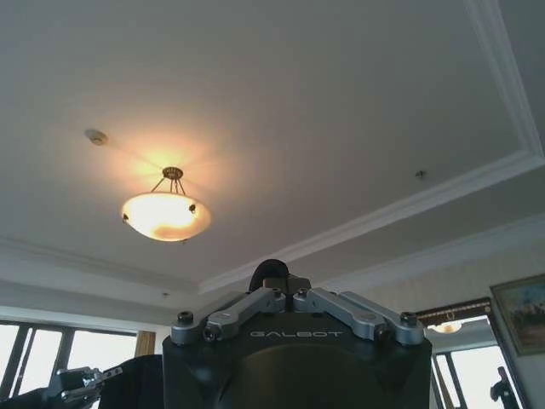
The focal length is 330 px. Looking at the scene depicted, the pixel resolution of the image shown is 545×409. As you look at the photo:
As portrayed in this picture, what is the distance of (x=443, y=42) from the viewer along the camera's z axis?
1.567m

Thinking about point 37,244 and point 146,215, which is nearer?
point 146,215

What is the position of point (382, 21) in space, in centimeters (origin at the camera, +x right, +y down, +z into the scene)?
(50.0, -81.6, 145.6)

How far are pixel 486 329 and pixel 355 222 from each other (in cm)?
148.0

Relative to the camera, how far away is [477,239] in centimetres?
323.3

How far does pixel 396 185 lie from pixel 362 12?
59.04 inches

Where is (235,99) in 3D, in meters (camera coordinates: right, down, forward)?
(-0.179, -0.576, 1.778)

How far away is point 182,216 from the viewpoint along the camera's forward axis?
206.6cm

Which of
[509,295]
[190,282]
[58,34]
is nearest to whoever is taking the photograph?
[58,34]

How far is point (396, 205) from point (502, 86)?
1.266m

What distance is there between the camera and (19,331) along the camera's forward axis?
4470 mm

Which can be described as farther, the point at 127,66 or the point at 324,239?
the point at 324,239

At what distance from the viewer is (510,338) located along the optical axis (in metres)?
2.833

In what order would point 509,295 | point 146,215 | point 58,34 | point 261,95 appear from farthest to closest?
point 509,295 > point 146,215 > point 261,95 > point 58,34

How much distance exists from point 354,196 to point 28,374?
4.833 meters

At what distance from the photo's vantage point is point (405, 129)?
6.771 feet

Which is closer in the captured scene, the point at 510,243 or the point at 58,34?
the point at 58,34

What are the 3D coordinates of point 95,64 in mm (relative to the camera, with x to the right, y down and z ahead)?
(-810, -668, 1546)

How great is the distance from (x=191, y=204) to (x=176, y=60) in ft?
2.582

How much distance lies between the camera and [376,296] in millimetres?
3716

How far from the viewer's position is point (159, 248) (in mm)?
3351

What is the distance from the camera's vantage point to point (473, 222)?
2.997m

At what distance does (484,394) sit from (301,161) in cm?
254.7
